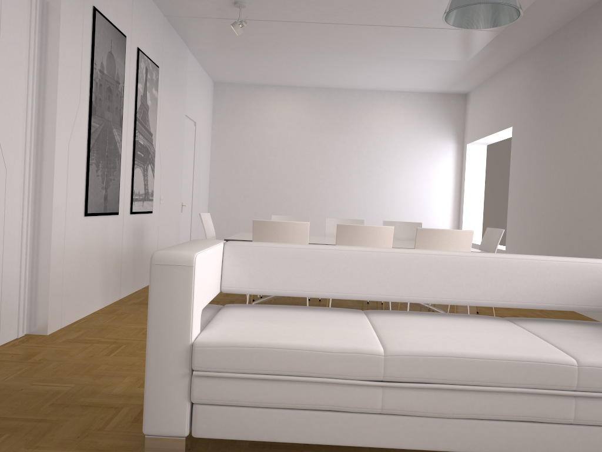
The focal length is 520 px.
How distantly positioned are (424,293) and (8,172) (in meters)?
2.87

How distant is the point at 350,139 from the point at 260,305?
8274 millimetres

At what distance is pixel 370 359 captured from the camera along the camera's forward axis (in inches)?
79.7

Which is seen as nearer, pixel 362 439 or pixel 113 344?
pixel 362 439

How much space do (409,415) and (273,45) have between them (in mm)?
6307

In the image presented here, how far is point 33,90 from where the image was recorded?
378cm

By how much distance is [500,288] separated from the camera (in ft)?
8.66

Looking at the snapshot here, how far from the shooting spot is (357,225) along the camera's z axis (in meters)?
4.28

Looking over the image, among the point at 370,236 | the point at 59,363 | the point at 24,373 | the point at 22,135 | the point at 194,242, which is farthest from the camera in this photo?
the point at 370,236

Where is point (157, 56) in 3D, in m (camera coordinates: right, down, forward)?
(-1.73, -1.91, 6.26)

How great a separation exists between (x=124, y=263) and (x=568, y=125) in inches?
214

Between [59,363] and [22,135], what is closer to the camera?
[59,363]

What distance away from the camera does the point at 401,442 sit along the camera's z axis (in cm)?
204

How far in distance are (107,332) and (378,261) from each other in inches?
96.3

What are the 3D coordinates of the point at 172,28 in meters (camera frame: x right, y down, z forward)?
(-1.69, -2.45, 6.86)

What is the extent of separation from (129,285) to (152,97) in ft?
7.16

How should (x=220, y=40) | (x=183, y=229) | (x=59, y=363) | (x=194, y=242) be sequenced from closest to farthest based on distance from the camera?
(x=194, y=242) → (x=59, y=363) → (x=220, y=40) → (x=183, y=229)

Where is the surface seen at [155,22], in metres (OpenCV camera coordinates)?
(-1.71, -2.27, 6.13)

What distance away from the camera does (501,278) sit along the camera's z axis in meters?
2.65

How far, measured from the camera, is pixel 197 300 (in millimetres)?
2104

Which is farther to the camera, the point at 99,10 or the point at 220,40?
the point at 220,40

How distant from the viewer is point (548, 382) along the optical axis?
202 centimetres

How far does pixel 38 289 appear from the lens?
389cm
